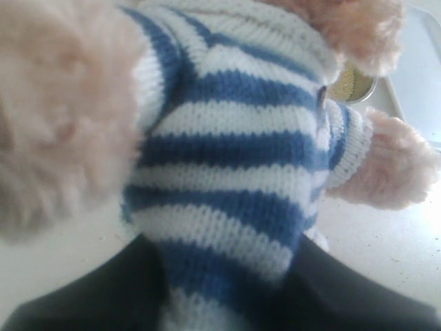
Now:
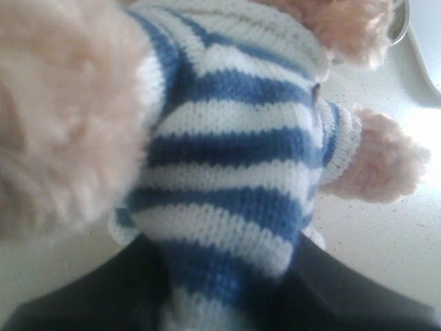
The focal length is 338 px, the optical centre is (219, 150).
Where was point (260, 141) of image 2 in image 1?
moved
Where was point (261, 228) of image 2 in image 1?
moved
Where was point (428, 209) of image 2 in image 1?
[400, 250]
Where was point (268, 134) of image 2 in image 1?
moved
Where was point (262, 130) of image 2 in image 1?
moved
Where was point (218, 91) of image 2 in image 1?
moved
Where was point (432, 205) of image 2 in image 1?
[404, 246]
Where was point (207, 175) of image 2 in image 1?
moved
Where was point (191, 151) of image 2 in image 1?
moved
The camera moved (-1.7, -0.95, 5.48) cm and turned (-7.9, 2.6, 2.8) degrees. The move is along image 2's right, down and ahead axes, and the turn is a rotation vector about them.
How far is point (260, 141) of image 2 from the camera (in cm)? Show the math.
Same point in image 1: it moved, so can't triangulate
Estimated depth ≈ 8.5 cm
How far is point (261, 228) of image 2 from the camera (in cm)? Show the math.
Same point in image 1: it moved, so can't triangulate
Estimated depth ≈ 8.1 cm
